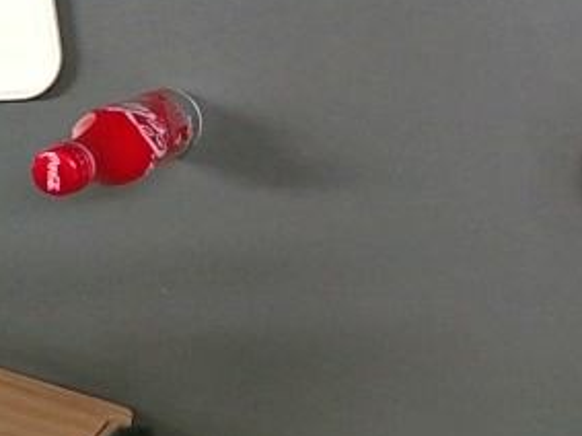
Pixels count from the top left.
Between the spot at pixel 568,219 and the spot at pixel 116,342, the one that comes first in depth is the spot at pixel 568,219.
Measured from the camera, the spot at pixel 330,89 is 60.8 centimetres away.
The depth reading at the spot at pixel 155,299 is 67.8 centimetres.
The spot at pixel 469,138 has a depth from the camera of 59.9 centimetres.
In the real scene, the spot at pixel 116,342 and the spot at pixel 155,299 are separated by 5.2 centimetres, point to point.
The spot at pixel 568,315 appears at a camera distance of 62.3 centimetres.
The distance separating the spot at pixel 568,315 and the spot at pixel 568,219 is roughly 8.2 centimetres.
